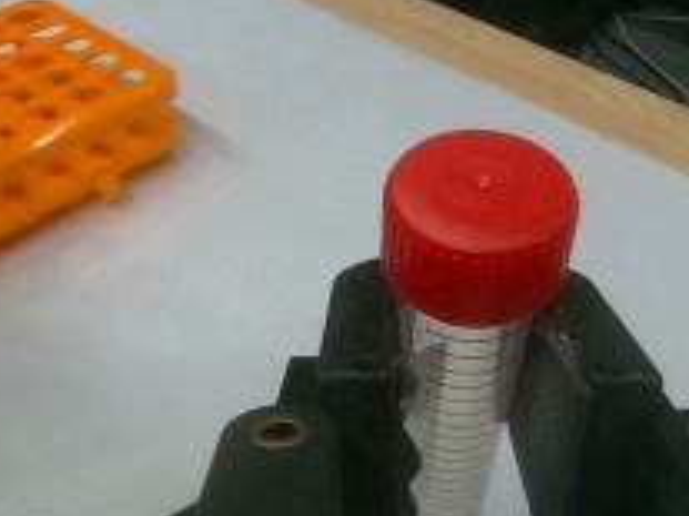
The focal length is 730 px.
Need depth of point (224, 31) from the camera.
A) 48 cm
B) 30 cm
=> A
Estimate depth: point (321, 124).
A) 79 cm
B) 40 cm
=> B
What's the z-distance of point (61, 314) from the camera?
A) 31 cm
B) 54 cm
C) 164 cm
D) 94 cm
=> A
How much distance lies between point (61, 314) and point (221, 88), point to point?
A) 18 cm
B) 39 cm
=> A
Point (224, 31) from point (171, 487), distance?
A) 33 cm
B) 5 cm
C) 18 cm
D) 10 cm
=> A
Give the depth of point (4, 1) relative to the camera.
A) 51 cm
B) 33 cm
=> A
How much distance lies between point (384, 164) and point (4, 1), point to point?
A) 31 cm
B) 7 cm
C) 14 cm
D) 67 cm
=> A
